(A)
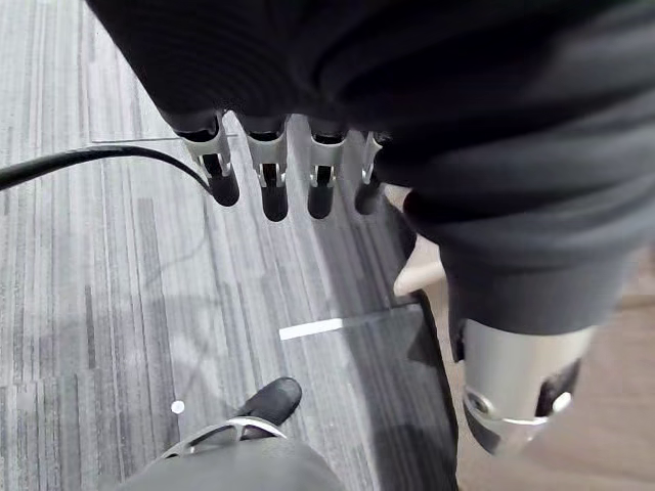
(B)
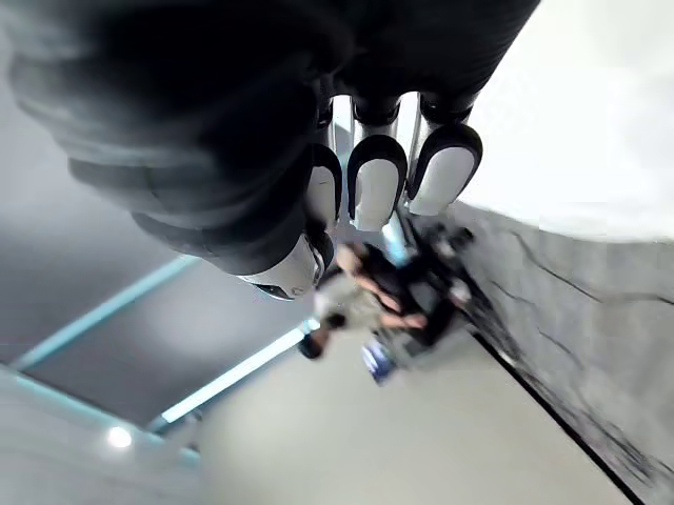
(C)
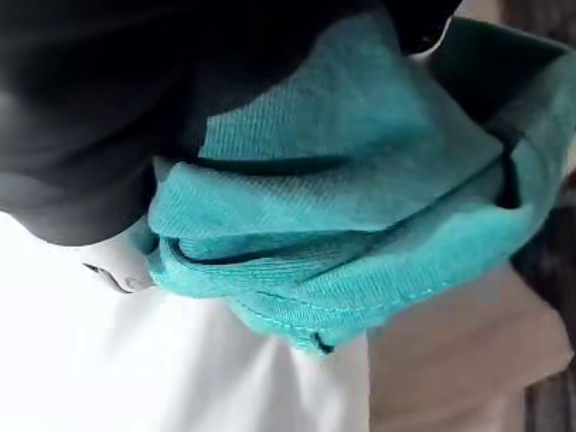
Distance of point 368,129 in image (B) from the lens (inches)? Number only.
4.4

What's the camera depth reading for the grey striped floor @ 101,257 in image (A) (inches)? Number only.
23.8

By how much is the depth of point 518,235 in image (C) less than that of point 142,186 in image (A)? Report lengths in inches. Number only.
22.9

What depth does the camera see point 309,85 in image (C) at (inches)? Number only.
2.9

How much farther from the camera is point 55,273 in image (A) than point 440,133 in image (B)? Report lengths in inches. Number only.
18.5

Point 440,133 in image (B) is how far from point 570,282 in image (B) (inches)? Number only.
53.8

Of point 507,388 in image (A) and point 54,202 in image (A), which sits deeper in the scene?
point 54,202 in image (A)

